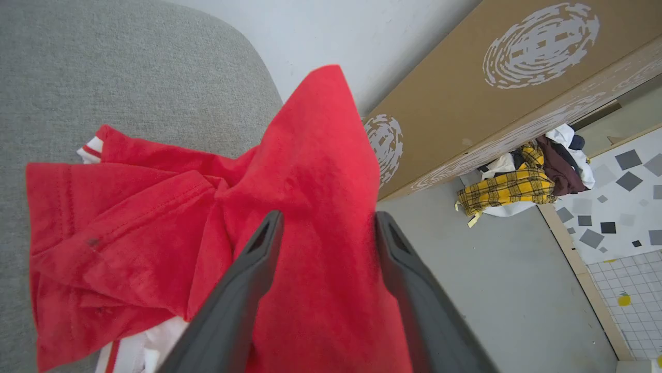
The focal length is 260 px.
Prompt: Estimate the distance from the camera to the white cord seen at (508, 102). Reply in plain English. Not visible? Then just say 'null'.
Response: null

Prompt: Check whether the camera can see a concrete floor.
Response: yes

